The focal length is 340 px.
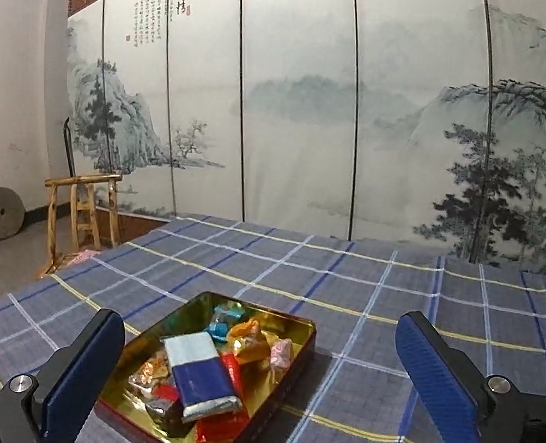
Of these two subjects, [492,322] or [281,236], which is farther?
[281,236]

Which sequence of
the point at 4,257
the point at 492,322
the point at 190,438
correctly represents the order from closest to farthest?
the point at 190,438
the point at 492,322
the point at 4,257

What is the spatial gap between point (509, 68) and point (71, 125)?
2507mm

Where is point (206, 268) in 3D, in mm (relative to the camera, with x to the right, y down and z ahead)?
(-131, 93, 647)

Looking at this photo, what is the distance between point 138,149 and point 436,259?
5.464 ft

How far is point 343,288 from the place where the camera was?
22.86 inches

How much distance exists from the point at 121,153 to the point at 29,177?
158.1 centimetres

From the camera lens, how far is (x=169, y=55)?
4.978ft

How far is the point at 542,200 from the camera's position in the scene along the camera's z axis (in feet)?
3.046

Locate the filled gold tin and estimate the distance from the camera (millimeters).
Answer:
[290, 331], 424 millimeters

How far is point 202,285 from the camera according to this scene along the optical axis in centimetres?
58.6

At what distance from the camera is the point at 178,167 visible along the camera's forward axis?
1.695 m

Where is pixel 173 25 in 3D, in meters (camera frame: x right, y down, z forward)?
(-0.500, -1.002, 1.452)

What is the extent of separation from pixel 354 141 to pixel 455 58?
1.637 feet

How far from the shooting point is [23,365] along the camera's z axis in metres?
0.331

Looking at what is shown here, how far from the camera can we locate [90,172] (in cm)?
204.6

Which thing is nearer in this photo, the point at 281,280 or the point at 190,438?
the point at 190,438

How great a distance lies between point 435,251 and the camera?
3.818 feet
